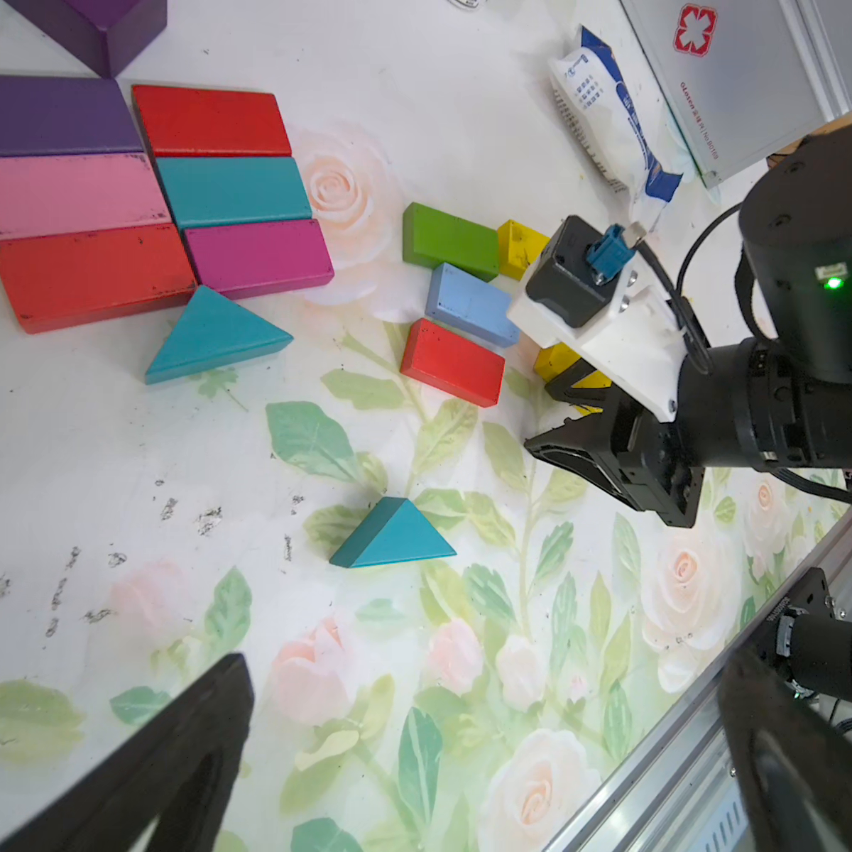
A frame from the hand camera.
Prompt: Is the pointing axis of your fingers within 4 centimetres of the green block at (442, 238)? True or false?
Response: false

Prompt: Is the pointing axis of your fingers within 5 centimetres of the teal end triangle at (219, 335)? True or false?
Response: false

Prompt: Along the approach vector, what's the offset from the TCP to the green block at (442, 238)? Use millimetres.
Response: Close to 238 millimetres.

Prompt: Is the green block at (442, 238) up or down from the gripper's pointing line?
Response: Shift up.

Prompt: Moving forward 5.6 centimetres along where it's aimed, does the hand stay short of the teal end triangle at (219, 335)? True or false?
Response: true

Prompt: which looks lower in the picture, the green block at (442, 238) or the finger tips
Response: The finger tips are lower in the picture.

